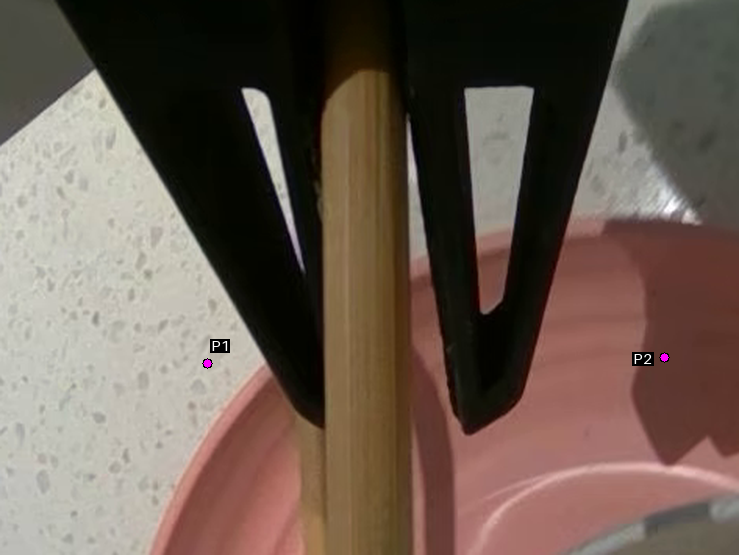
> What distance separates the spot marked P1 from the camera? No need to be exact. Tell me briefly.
Roughly 9 in from the viewpoint.
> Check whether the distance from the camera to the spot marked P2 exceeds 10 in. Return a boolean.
False
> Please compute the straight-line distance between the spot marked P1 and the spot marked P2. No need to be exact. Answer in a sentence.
My estimate is 4 in.
